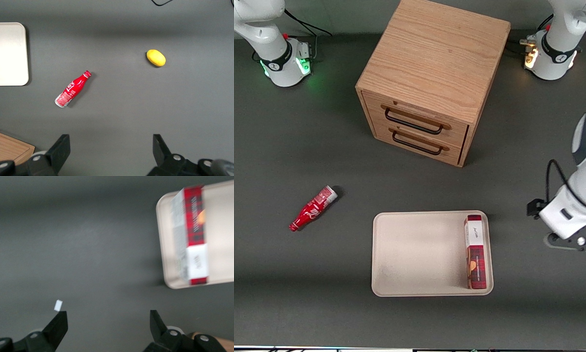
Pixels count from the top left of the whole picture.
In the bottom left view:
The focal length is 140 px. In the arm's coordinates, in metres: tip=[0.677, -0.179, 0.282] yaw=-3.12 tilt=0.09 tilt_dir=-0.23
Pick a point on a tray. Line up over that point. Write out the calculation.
Tray: at (163, 249)
Where the gripper would land: (121, 270)
Error right in the picture ≈ 0.122 m
Error up in the picture ≈ 0.063 m
Picture right, in the arm's axes = (cos(yaw), sin(yaw)) = (cos(-3.12), sin(-3.12)) = (-1.000, -0.022)
Picture up, in the arm's axes = (-sin(yaw), cos(yaw)) = (0.022, -1.000)
Move = error right × picture right + error up × picture up = 0.122 × (-1.000, -0.022) + 0.063 × (0.022, -1.000) = (-0.121, -0.066) m
Target = tip + move = (0.677, -0.179) + (-0.121, -0.066) = (0.556, -0.245) m
Length of the move = √((-0.121)² + (-0.066)²) = 0.138 m
Already lined up (within 0.02 m)? 0.138 ≥ 0.02, so no
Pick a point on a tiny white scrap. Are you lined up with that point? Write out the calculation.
Tiny white scrap: at (58, 305)
Where the gripper would land: (121, 270)
Error right in the picture ≈ -0.212 m
Error up in the picture ≈ -0.121 m
Picture right, in the arm's axes = (cos(yaw), sin(yaw)) = (cos(-3.12), sin(-3.12)) = (-1.000, -0.022)
Picture up, in the arm's axes = (-sin(yaw), cos(yaw)) = (0.022, -1.000)
Move = error right × picture right + error up × picture up = -0.212 × (-1.000, -0.022) + (-0.121) × (0.022, -1.000) = (0.209, 0.126) m
Target = tip + move = (0.677, -0.179) + (0.209, 0.126) = (0.886, -0.053) m
Length of the move = √(0.209² + 0.126²) = 0.244 m
Lined up (within 0.02 m)? 0.244 ≥ 0.02, so no
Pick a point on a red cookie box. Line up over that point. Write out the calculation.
Red cookie box: at (193, 234)
Where the gripper would land: (121, 270)
Error right in the picture ≈ 0.165 m
Error up in the picture ≈ 0.097 m
Picture right, in the arm's axes = (cos(yaw), sin(yaw)) = (cos(-3.12), sin(-3.12)) = (-1.000, -0.022)
Picture up, in the arm's axes = (-sin(yaw), cos(yaw)) = (0.022, -1.000)
Move = error right × picture right + error up × picture up = 0.165 × (-1.000, -0.022) + 0.097 × (0.022, -1.000) = (-0.163, -0.101) m
Target = tip + move = (0.677, -0.179) + (-0.163, -0.101) = (0.514, -0.280) m
Length of the move = √((-0.163)² + (-0.101)²) = 0.192 m
Already lined up (within 0.02 m)? 0.192 ≥ 0.02, so no
